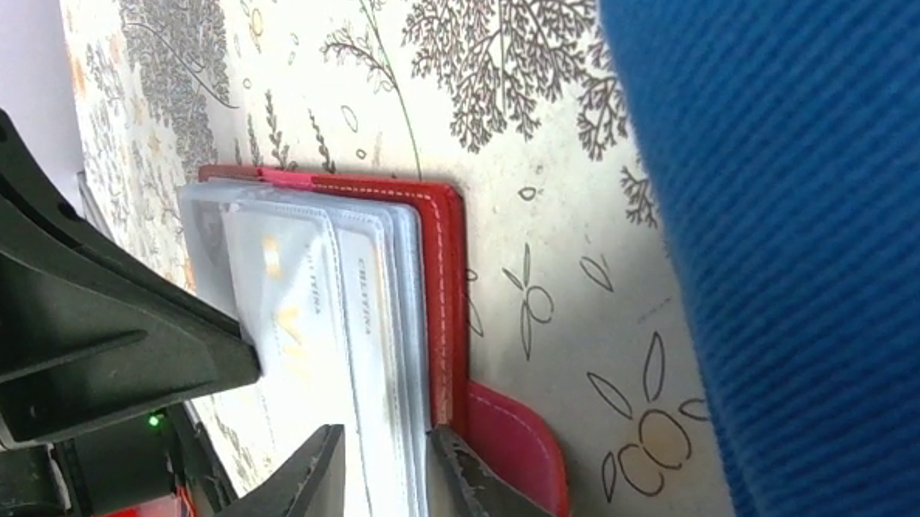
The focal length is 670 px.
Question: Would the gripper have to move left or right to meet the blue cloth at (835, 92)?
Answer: right

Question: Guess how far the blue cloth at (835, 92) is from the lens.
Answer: around 1.7 inches

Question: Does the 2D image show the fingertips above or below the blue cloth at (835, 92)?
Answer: below

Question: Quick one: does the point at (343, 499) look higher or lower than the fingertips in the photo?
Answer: lower

